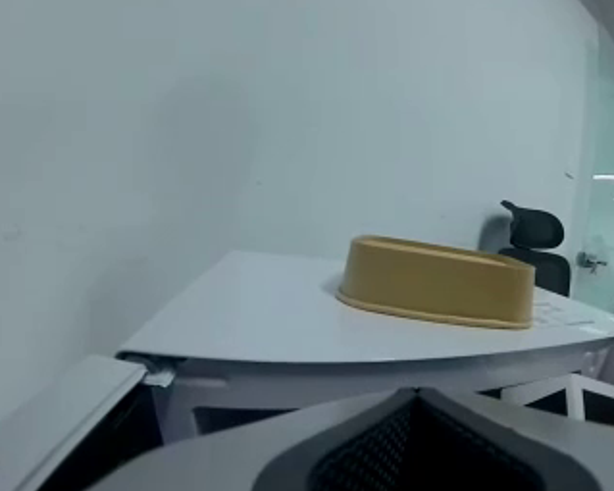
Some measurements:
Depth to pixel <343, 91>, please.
73.5 cm.
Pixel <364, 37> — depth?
71.9 cm.
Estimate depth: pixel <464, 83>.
79.5 cm.
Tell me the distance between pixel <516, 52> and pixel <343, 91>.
77.8 cm.
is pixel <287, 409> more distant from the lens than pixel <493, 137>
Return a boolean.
False
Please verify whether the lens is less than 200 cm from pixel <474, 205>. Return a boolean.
True
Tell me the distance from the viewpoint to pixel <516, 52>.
81.4 cm.
